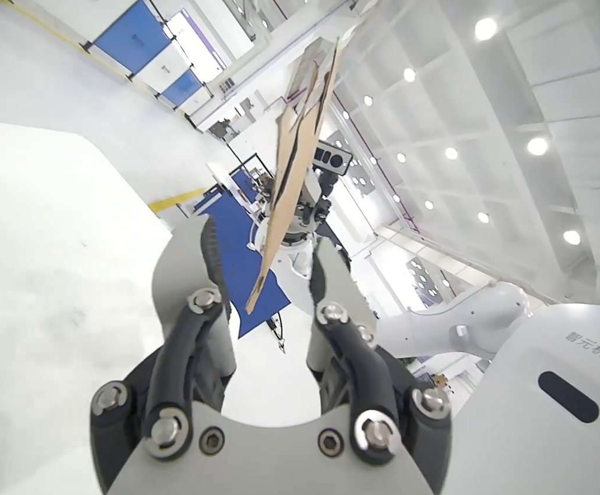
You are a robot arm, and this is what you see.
With point (143, 163) as zero, what's the depth of point (165, 62), in centimetres? Roughly is fine. Number only.
=> 185
Which one's nearer, point (561, 77) or point (19, 66)?
=> point (19, 66)
Say which is nearer to the lens: point (568, 117) or point (439, 223).
=> point (568, 117)
For the log: distance between point (514, 460) and point (165, 62), in centimetres? Roughly is fine. Number only.
=> 622
How far from point (19, 66) is point (561, 77), in centimetres? Roughly is fine. Number only.
=> 487
Quick one: depth of point (514, 460), in centimetres? Roughly is fine. Number only.
=> 30
